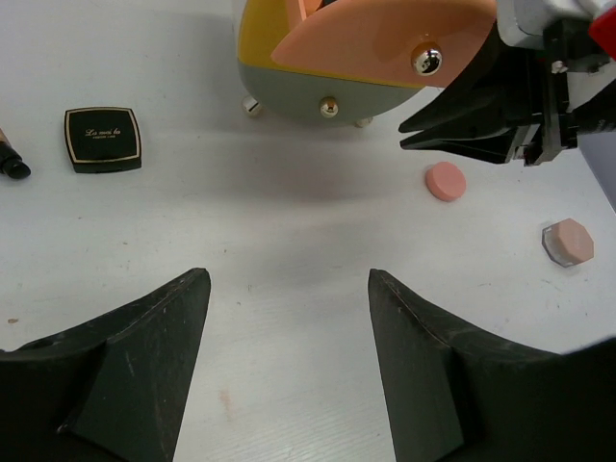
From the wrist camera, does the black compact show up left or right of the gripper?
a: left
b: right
a: left
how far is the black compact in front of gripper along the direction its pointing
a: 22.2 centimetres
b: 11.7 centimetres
a: 22.2 centimetres
